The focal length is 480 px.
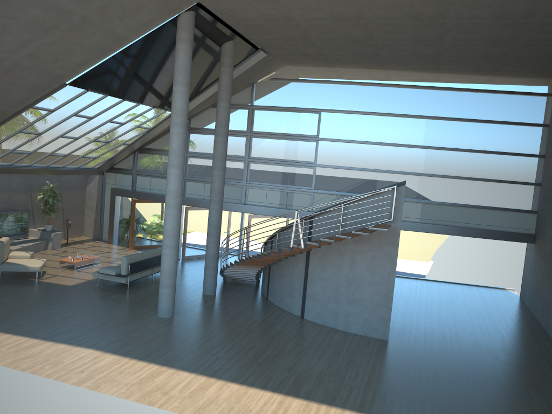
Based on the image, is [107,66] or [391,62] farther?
[391,62]

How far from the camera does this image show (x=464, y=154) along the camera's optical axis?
15.5m

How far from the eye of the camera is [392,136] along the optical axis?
15.8m

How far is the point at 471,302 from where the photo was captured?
49.2ft

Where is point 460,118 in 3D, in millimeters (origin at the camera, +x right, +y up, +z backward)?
(5946, 2856, -15396)

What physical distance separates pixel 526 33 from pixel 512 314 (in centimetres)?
791

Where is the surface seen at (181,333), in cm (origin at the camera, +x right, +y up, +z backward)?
(-201, -269, -1014)

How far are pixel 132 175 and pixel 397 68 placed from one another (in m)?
10.7

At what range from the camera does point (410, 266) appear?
20103 mm

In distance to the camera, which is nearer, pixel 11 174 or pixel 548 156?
pixel 548 156

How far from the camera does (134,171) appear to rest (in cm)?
1890

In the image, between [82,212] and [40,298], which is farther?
[82,212]

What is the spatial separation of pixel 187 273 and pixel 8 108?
276 inches

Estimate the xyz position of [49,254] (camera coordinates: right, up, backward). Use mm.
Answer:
(-7868, -1637, -16594)

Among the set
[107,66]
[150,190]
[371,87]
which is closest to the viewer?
[107,66]

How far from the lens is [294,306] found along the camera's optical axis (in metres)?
12.1

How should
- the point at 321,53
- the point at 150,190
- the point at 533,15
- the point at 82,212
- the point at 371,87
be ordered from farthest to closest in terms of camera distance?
the point at 82,212
the point at 150,190
the point at 371,87
the point at 321,53
the point at 533,15

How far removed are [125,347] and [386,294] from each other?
5667 mm

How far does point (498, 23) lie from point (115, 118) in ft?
35.6

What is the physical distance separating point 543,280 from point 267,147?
9456 millimetres

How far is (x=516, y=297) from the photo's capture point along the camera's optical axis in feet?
53.0

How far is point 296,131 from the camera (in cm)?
1642

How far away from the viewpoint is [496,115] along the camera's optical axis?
15.3 m
